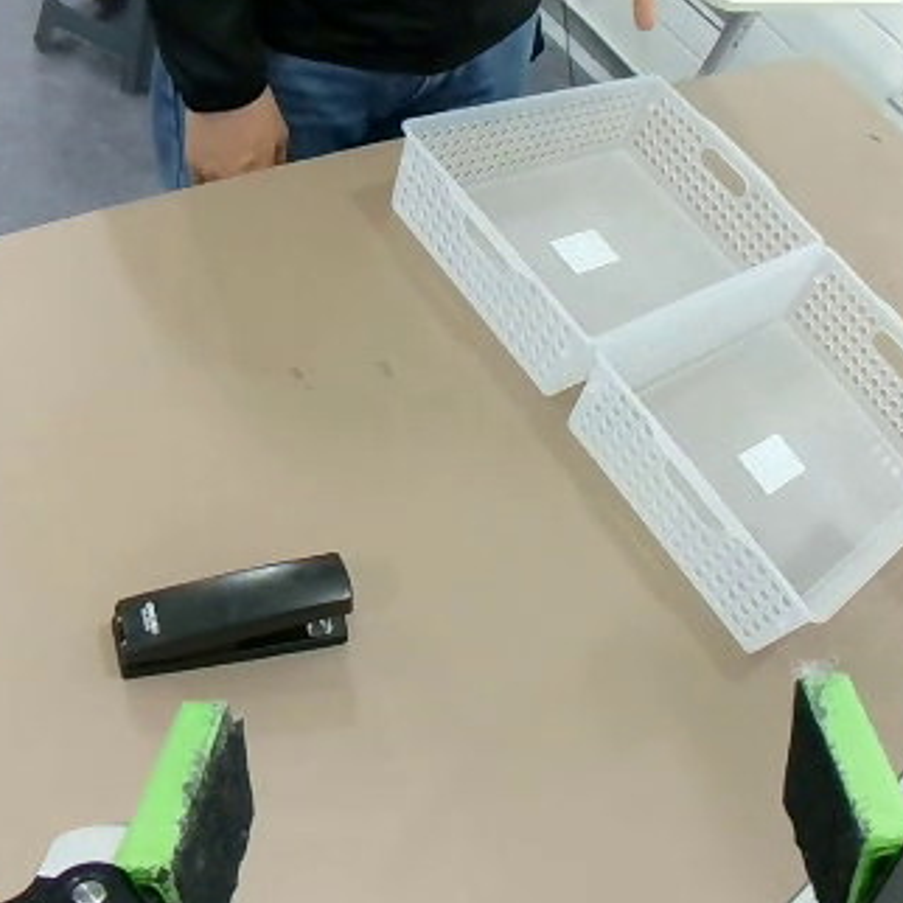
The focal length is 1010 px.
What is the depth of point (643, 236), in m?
0.810
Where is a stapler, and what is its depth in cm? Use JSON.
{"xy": [234, 609], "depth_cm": 46.6}
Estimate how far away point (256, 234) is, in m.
0.664
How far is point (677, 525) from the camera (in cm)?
61.6
